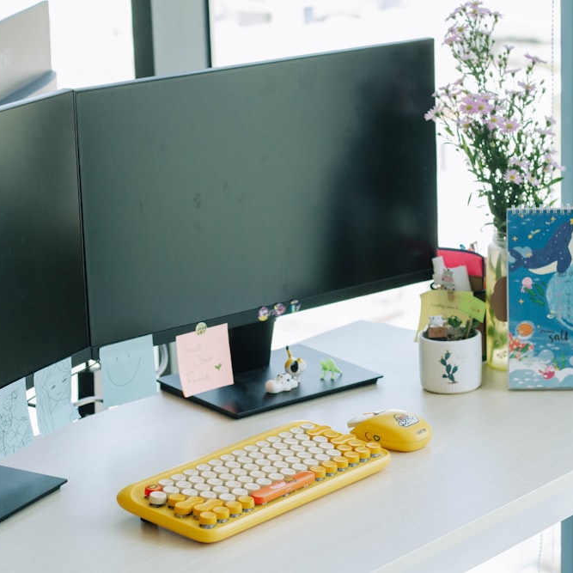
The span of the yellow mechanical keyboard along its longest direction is 29 cm.
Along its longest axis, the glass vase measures 18 cm.
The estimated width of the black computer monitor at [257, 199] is 47 cm.
